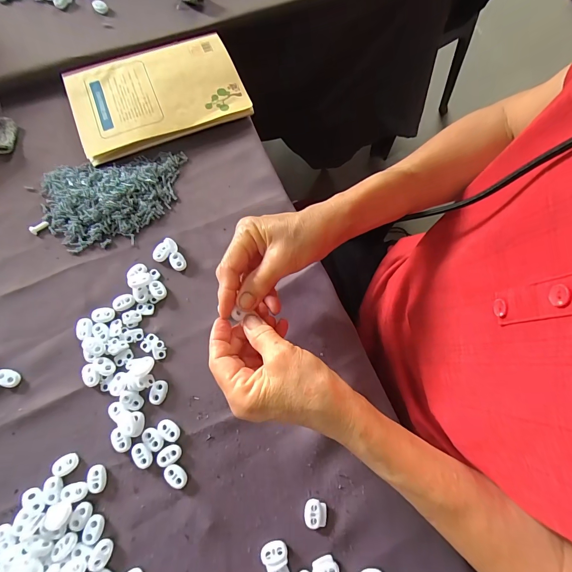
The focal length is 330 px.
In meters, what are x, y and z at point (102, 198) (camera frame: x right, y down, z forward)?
(-0.207, -0.098, 0.367)

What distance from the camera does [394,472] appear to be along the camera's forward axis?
220 millimetres

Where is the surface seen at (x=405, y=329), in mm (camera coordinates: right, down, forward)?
(124, 45, 338)

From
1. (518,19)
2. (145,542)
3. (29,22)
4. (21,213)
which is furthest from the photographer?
(518,19)

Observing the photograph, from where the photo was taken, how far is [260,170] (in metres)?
0.399

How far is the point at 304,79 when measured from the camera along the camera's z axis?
1.979 ft

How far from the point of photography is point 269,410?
0.226m

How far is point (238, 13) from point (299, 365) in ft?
1.628

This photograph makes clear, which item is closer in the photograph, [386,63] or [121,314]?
[121,314]

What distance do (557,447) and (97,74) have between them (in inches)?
22.90

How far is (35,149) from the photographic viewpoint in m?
0.401

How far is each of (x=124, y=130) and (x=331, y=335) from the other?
34.4cm

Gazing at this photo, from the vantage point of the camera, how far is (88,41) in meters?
0.440

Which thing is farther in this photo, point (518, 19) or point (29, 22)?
point (518, 19)

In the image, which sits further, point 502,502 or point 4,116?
point 4,116

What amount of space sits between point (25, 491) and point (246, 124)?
452 millimetres

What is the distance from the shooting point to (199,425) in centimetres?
31.3

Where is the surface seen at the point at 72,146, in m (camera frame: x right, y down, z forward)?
(-0.262, -0.171, 0.399)

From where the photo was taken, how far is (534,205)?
20.9 centimetres

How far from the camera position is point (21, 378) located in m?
0.323

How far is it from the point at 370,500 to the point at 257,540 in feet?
0.350

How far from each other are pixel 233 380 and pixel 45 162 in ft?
1.221

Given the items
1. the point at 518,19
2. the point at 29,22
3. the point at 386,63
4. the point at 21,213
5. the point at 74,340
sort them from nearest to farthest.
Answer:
1. the point at 74,340
2. the point at 21,213
3. the point at 29,22
4. the point at 386,63
5. the point at 518,19
